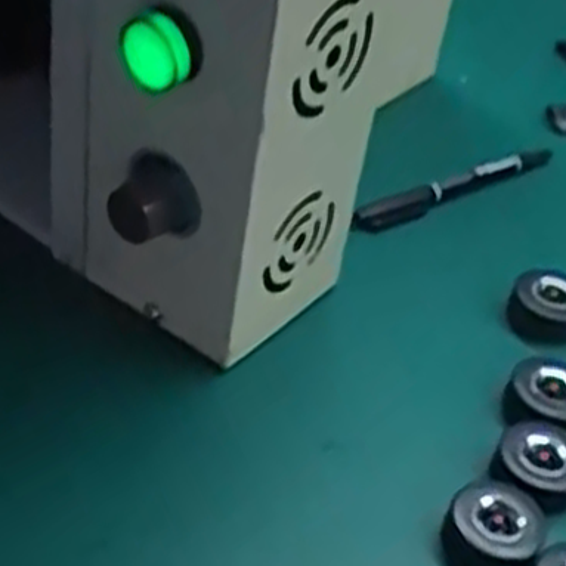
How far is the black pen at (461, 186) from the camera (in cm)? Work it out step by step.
Edge pixels: (352, 225), (552, 155)
True span parallel to the image plane ≈ 11.6 cm
Span in pixels = √((552 - 352)² + (225 - 155)²) = 212 px
Focal length ≈ 1130 px
Distance from the camera = focal length × true span / span in pixels = 1130 × 11.6 / 212 = 61.8 cm
